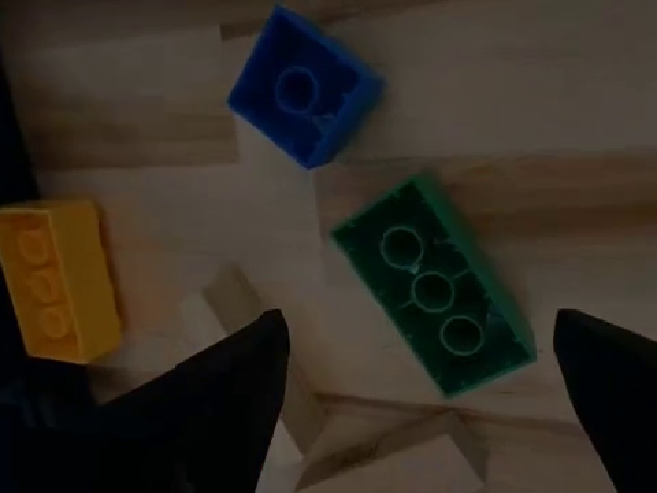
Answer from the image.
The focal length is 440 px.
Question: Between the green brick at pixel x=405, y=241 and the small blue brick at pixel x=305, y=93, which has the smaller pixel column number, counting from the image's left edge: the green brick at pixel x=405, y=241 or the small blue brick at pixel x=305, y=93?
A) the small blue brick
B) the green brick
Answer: A

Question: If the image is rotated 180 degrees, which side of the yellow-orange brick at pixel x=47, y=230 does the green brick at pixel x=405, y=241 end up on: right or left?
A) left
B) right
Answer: A

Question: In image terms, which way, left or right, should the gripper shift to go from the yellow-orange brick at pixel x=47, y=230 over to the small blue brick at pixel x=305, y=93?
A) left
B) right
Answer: B

